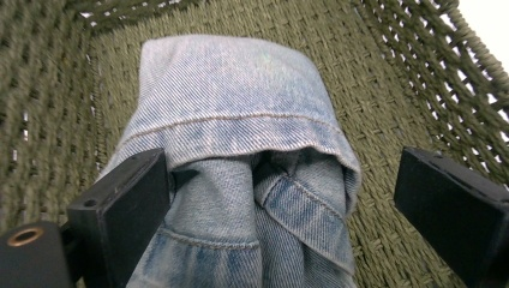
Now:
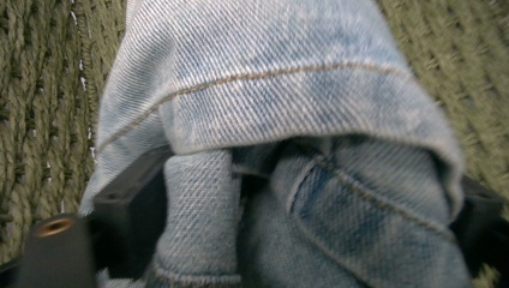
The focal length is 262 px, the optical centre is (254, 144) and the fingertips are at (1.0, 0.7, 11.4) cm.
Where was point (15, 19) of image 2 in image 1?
[51, 64]
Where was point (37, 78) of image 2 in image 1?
[64, 108]
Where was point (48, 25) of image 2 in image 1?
[72, 67]
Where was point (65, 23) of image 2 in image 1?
[83, 64]
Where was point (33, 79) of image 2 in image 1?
[61, 109]
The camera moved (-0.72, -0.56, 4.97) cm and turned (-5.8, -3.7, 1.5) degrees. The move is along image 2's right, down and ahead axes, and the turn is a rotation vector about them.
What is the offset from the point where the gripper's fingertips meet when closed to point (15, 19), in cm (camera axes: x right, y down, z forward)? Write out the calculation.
Same point in image 1: (51, 64)
Lens distortion: small
Corrected for the turn = (51, 64) rotated by (5.8, 3.7, -1.5) degrees = (68, 44)
Parallax in x = 68 - 15 = 53 px
Pixels from centre = 68 - 254 = -186 px
Depth = (focal length · move right - pixels from centre · move ahead) / parallax = (262 · (-0.72) - (-186) · 4.97) / 53 = (-188.64 - (-924.42)) / 53 = 735.78 / 53 = 13.9 cm
Right of the camera = (x - centre x) · depth / focal length = (15 - 254) · 13.9 / 262 = -12.7 cm
Down from the camera = (y - centre y) · depth / focal length = (19 - 144) · 13.9 / 262 = -6.6 cm
From the fingertips = (right, down, depth) - fingertips = (-12.7, -6.6, 13.9) - (1.0, 0.7, 11.4) = (-13.7, -7.3, 2.5) cm
Between the fingers? no
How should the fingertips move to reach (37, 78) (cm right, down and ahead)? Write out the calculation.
Same point in image 1: (64, 108)
Lens distortion: small
Corrected for the turn = (64, 108) rotated by (5.8, 3.7, -1.5) degrees = (84, 87)
Parallax in x = 84 - 37 = 47 px
Pixels from centre = 84 - 254 = -170 px
Depth = (focal length · move right - pixels from centre · move ahead) / parallax = (262 · (-0.72) - (-170) · 4.97) / 47 = (-188.64 - (-844.9)) / 47 = 656.26 / 47 = 14.0 cm
Right of the camera ≈ -11.8 cm
Down from the camera ≈ -3.6 cm
From the fingertips = (right, down, depth) - fingertips = (-11.8, -3.6, 14.0) - (1.0, 0.7, 11.4) = (-12.8, -4.3, 2.6) cm
Between the fingers? no
